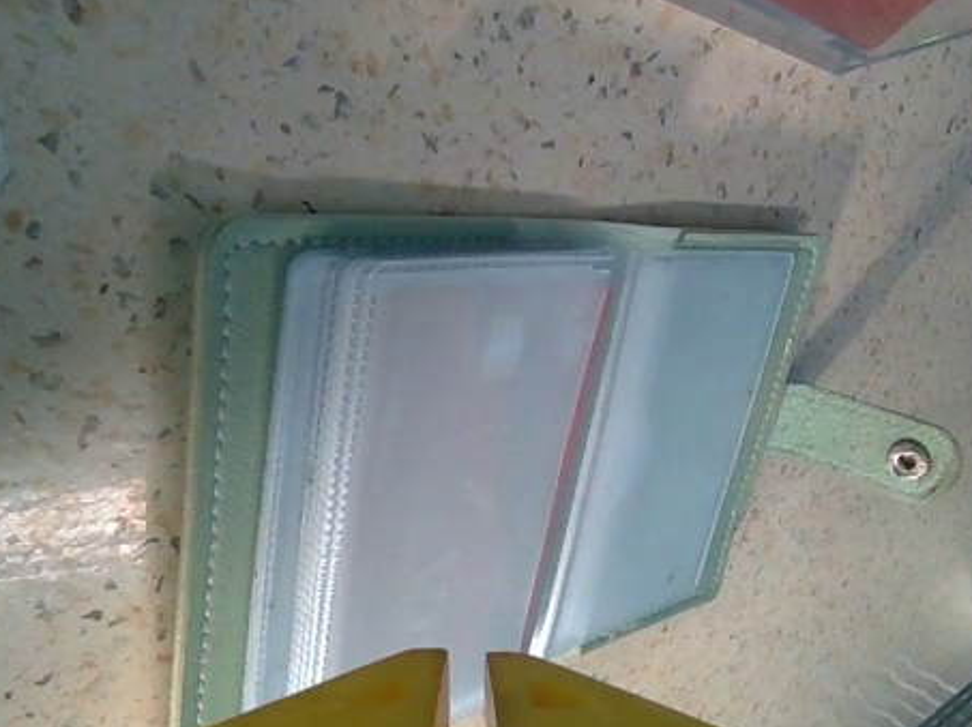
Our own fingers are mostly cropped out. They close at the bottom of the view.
### Left or right: where is the credit cards at pixel (584,414) relative to the jaws?
right

### If the end effector travels 2 centimeters straight along where it's pointed, does it stop short of the card holder at pixel (230,522)?
yes

### Find the left/right offset of the card holder at pixel (230,522) relative to the tips of the gripper. No need to be exact.
3 centimeters to the left

### How far is the credit cards at pixel (584,414) beyond where the jaws currently end, along the gripper axis? No need to be exact.
about 8 centimeters

